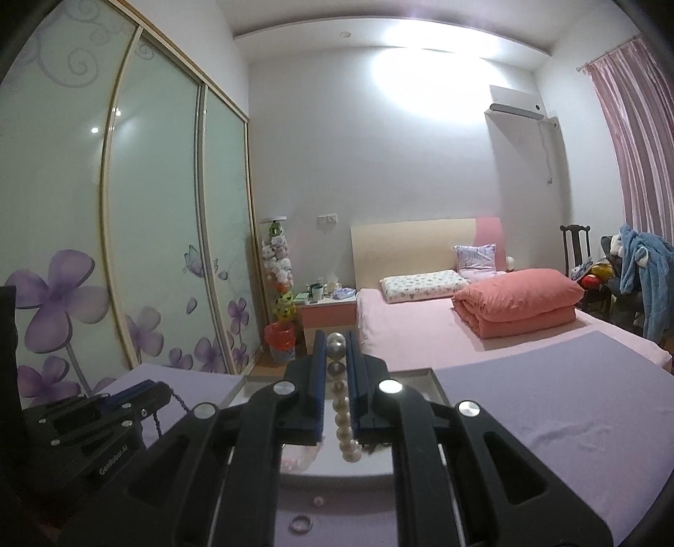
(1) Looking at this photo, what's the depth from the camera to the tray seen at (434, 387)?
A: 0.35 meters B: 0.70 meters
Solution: A: 0.35 meters
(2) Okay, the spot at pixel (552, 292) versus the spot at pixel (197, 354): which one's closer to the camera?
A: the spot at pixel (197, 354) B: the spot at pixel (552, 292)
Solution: B: the spot at pixel (552, 292)
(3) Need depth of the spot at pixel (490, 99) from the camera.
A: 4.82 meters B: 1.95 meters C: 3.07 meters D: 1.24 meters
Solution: B: 1.95 meters
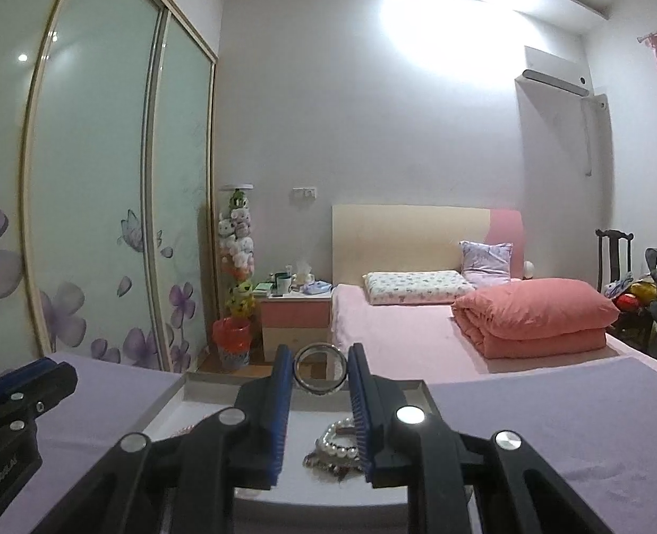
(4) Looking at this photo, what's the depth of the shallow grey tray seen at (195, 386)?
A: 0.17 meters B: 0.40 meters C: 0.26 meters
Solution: B: 0.40 meters
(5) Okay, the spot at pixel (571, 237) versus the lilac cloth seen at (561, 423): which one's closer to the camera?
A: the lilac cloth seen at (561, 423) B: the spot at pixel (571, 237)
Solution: A: the lilac cloth seen at (561, 423)
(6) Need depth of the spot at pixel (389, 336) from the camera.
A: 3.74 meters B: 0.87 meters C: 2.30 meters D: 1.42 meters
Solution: D: 1.42 meters
